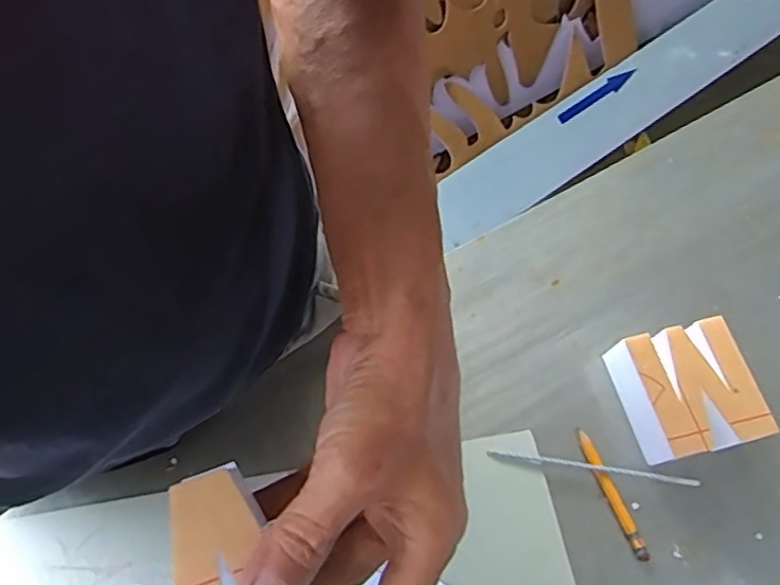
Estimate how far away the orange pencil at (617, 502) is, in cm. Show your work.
Edge pixels: (578, 429), (646, 561)
Real size across the view ~ 10.1 cm
Size in the image = sqrt((646 - 578)**2 + (561 - 429)**2) = 148 px
Focal length ~ 640 px
Depth = focal length * real size / size in the image = 640 * 10.1 / 148 = 43.7 cm
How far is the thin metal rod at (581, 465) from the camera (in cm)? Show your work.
Edge pixels: (487, 453), (701, 483)
Real size across the view ~ 14.9 cm
Size in the image = sqrt((701 - 487)**2 + (483 - 453)**2) = 216 px
Depth = focal length * real size / size in the image = 640 * 14.9 / 216 = 44.1 cm
